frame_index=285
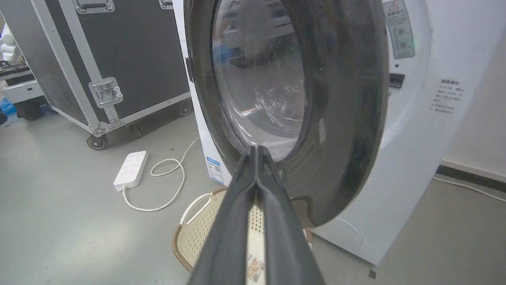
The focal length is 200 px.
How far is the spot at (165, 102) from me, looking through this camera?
121.6 cm
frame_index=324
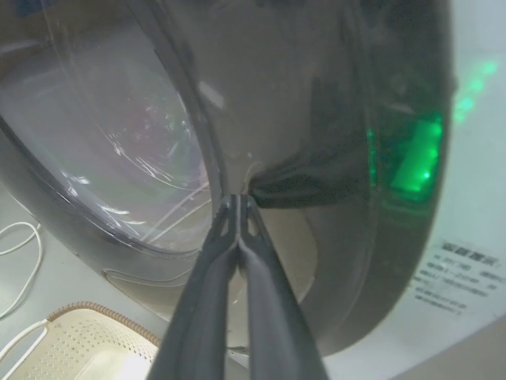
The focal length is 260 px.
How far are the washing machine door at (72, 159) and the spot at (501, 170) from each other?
38.3 cm
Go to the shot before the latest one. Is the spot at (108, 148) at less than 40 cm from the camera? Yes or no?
No
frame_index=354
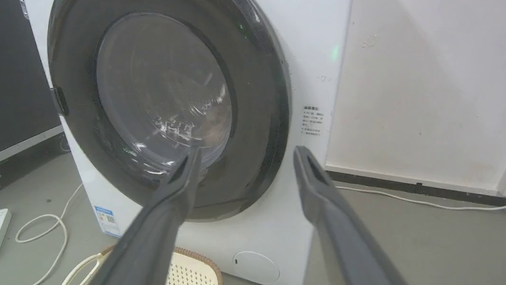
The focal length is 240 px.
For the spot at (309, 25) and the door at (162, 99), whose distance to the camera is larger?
The door at (162, 99)
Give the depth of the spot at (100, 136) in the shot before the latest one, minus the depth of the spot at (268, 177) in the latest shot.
-6.5 cm
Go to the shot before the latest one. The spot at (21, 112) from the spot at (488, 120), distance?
39.7 cm
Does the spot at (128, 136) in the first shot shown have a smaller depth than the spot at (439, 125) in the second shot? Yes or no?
No
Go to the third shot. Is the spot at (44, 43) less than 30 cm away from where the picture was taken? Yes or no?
No
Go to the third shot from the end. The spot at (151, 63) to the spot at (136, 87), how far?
16.2 cm
